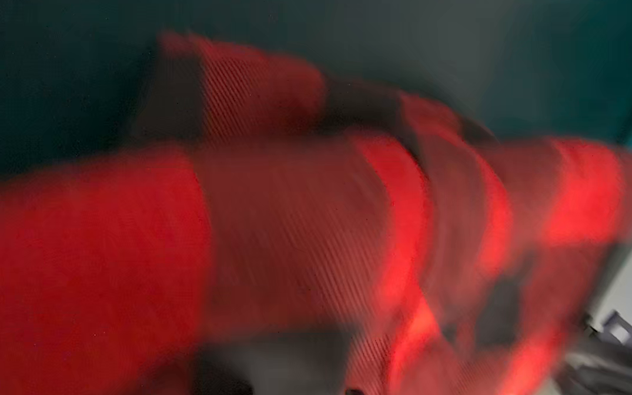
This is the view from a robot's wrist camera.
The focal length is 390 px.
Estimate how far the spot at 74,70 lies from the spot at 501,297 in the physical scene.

Approx. 5.7 inches.

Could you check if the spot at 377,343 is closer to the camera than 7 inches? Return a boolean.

True

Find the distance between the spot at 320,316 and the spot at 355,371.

Approx. 1.0 inches.

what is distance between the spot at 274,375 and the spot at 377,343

Approx. 1.1 inches.

